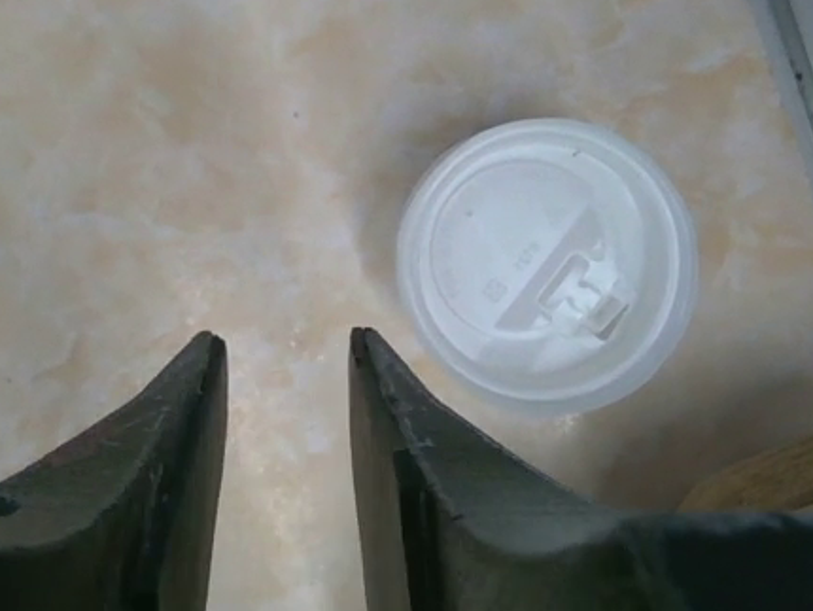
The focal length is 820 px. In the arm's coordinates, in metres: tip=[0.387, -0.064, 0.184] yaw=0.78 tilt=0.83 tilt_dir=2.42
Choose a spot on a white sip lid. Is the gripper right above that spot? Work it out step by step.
White sip lid: pixel (545, 235)
Where the gripper would land: (329, 267)
Error right in the image ≈ 0.073 m
Error up in the image ≈ 0.015 m
Image right, in the arm's axes = (cos(yaw), sin(yaw)) = (cos(0.78), sin(0.78)) = (0.711, 0.703)
Image up, in the arm's axes = (-sin(yaw), cos(yaw)) = (-0.703, 0.711)
Move = error right × image right + error up × image up = 0.073 × (0.711, 0.703) + 0.015 × (-0.703, 0.711) = (0.041, 0.062) m
Target = tip + move = (0.387, -0.064) + (0.041, 0.062) = (0.428, -0.002) m
Distance to move = √(0.041² + 0.062²) = 0.074 m
Lined up (within 0.02 m)? 0.074 ≥ 0.02, so no
